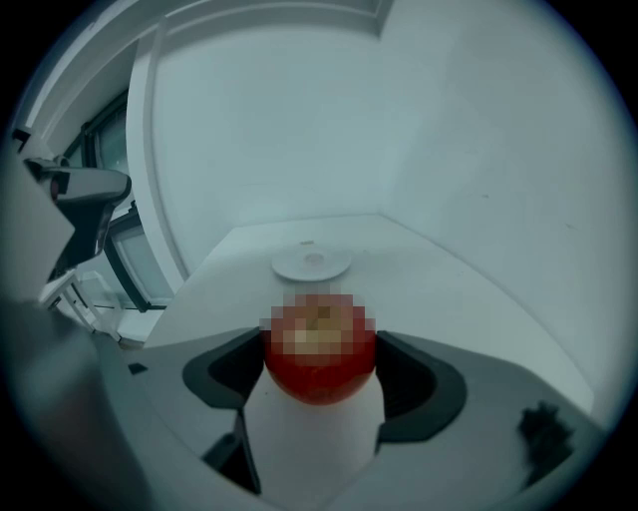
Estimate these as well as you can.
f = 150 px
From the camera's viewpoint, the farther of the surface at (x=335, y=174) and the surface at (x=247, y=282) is the surface at (x=335, y=174).
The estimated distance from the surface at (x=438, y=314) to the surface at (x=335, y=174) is 21 in.
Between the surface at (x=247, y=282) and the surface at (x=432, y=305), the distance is 12 in.
